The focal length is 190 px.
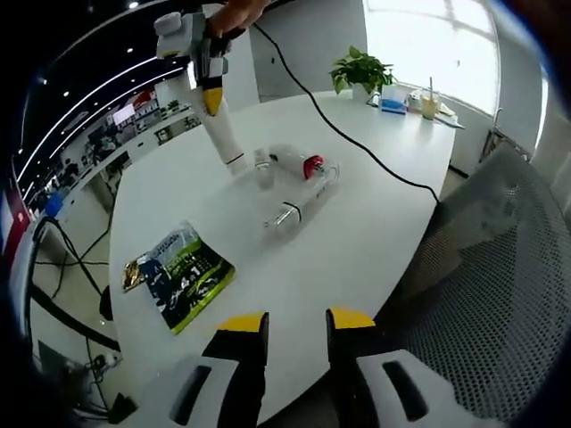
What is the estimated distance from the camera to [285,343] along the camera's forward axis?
0.496ft

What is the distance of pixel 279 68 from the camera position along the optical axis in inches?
92.36

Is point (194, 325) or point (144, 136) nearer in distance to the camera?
point (194, 325)

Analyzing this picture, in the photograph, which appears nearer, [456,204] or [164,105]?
[456,204]

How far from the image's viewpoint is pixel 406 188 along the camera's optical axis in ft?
0.940

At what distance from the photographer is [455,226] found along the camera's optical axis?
0.199m

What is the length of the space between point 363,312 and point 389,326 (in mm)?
33

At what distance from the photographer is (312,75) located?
2170 mm

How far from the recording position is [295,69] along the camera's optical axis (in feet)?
7.295

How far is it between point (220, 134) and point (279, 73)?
3.252m

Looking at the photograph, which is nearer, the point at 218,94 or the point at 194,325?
the point at 194,325

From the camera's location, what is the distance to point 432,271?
0.178 metres

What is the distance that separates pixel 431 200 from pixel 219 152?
383 millimetres

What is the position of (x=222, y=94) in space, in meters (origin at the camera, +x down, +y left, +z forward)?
(-0.196, 0.107, 0.217)

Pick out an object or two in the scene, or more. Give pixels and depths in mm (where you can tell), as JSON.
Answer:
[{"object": "red cap", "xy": [311, 166], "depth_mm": 310}, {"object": "dark band", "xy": [299, 207]}, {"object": "round white table", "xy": [375, 223], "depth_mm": 241}]

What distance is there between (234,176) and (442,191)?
426 mm

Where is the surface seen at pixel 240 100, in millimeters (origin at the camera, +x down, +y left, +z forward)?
(-1866, 802, 2271)

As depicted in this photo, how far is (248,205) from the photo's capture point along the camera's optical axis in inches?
11.59
